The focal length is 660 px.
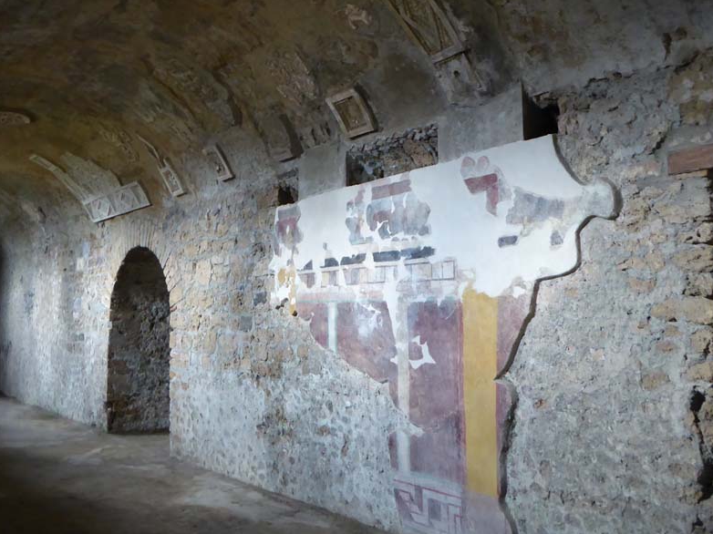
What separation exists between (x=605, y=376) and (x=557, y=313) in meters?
0.40

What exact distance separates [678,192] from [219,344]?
4.07 m

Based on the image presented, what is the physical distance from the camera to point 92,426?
8292 millimetres

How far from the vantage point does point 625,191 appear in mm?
3397

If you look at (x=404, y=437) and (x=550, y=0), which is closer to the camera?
(x=550, y=0)

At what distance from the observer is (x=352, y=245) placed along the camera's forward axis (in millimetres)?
4728

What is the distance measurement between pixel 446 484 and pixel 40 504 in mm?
3123

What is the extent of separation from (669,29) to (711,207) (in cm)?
87

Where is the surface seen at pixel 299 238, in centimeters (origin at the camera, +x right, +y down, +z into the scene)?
(-45, -23, 520)

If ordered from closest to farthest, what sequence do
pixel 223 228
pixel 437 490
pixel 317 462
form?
1. pixel 437 490
2. pixel 317 462
3. pixel 223 228

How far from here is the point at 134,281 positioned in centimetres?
809

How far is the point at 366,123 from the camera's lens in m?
4.69

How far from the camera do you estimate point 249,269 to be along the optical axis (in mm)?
5696

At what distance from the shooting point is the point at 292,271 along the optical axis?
206 inches

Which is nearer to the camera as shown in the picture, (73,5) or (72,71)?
(73,5)

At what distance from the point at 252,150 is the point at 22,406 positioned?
7285 millimetres

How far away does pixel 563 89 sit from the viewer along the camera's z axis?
145 inches

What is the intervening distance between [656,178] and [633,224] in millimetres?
246

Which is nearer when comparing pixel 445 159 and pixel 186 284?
pixel 445 159

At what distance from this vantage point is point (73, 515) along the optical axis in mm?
4662

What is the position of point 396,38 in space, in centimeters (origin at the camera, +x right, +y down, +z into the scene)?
(25, -143, 415)

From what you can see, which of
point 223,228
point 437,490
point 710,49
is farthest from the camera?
point 223,228

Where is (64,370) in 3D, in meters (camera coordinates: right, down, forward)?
(-4.20, 1.49, 9.28)
